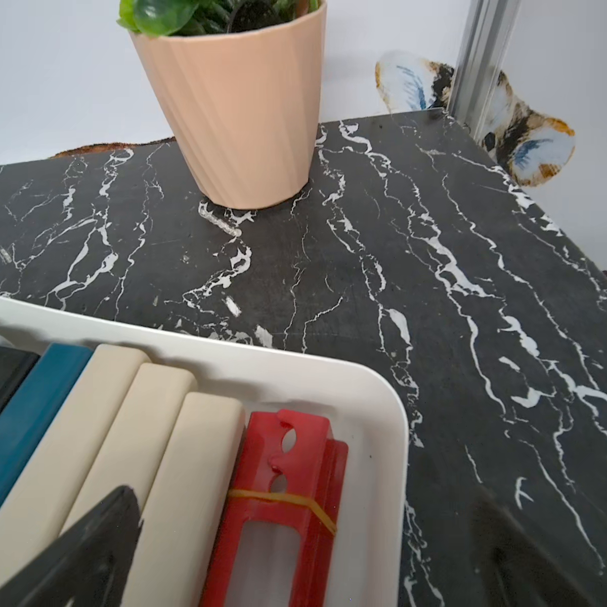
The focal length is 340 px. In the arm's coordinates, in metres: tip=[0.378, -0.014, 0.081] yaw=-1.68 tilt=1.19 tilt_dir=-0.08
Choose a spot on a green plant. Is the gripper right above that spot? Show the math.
Green plant: pixel (209, 22)
Where the gripper would land: (315, 534)
Error right in the image: about -0.059 m
Error up in the image: about 0.235 m
Image right, in the arm's axes = (cos(yaw), sin(yaw)) = (cos(-1.68), sin(-1.68)) = (-0.109, -0.994)
Image up, in the arm's axes = (-sin(yaw), cos(yaw)) = (0.994, -0.109)
Move = error right * image right + error up * image up = -0.059 * (-0.109, -0.994) + 0.235 * (0.994, -0.109) = (0.240, 0.033) m
New position = tip + move = (0.378, -0.014) + (0.240, 0.033) = (0.618, 0.019) m
Distance to move = sqrt(0.240^2 + 0.033^2) = 0.242 m
Lined up (within 0.02 m)? 0.242 >= 0.02, so no
